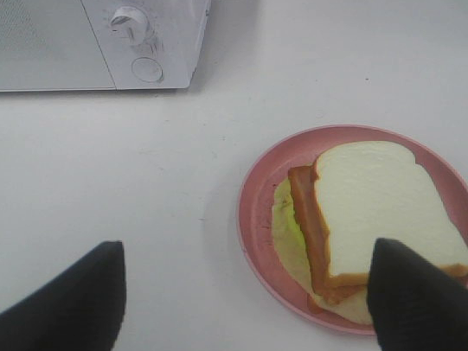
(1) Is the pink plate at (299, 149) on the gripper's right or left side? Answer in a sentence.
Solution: In the photo, the pink plate at (299, 149) is found to the right of the gripper.
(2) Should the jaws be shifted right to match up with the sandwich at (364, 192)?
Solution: yes
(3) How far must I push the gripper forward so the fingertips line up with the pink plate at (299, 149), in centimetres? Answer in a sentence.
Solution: The axial distance from the jaws to the pink plate at (299, 149) is 32.0 cm.
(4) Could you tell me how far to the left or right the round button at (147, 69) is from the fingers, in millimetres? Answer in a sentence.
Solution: The left/right displacement of the round button at (147, 69) relative to the tool tip is 108 mm to the left.
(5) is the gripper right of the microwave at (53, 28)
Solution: yes
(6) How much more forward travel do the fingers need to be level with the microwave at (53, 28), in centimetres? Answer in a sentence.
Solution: Along the gripper's pointing direction, the microwave at (53, 28) lies ahead of the fingertips by 39.9 cm.
